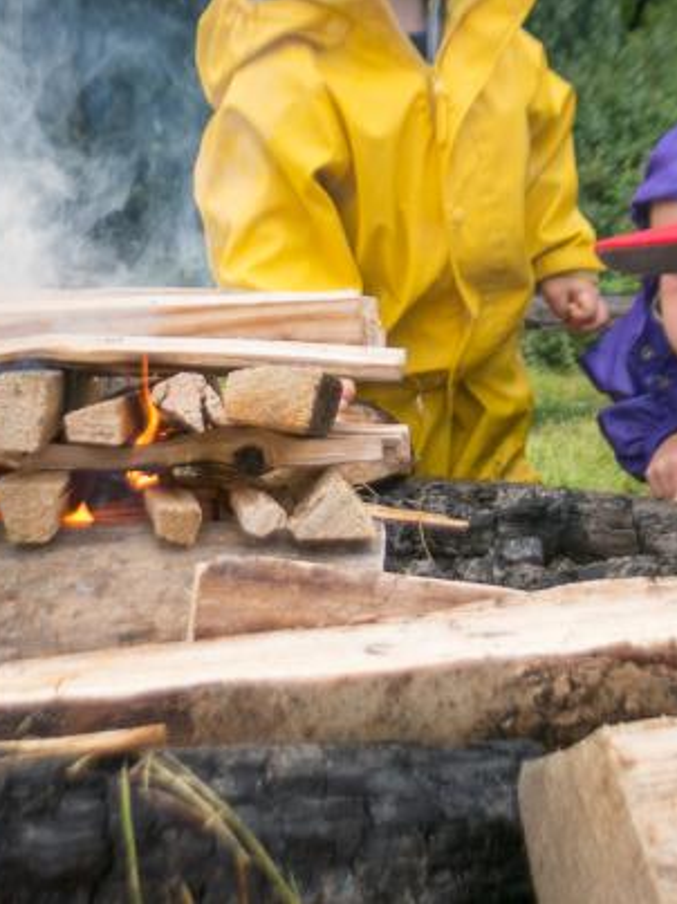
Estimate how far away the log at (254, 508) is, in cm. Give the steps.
Endpoints: (232, 512), (286, 512)
Real span ≈ 2.6 cm
Span in pixels = 286 − 232 = 54 px
Focal length ≈ 1440 px
Distance from the camera = focal length × real span / span in pixels = 1440 × 2.6 / 54 = 69.3 cm
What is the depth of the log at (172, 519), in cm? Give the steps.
Endpoints: (173, 487), (173, 545)
Real span ≈ 2.8 cm
Span in pixels = 545 − 487 = 58 px
Distance from the camera = focal length × real span / span in pixels = 1440 × 2.8 / 58 = 69.5 cm
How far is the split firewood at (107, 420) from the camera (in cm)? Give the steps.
Endpoints: (62, 430), (141, 417)
Real span ≈ 3.8 cm
Span in pixels = √((141 − 62)² + (430 − 417)²) = 80 px
Distance from the camera = focal length × real span / span in pixels = 1440 × 3.8 / 80 = 68.4 cm
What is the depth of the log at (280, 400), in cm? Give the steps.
Endpoints: (220, 391), (339, 405)
Real span ≈ 5.6 cm
Span in pixels = √((339 − 220)² + (405 − 391)²) = 120 px
Distance from the camera = focal length × real span / span in pixels = 1440 × 5.6 / 120 = 67.2 cm
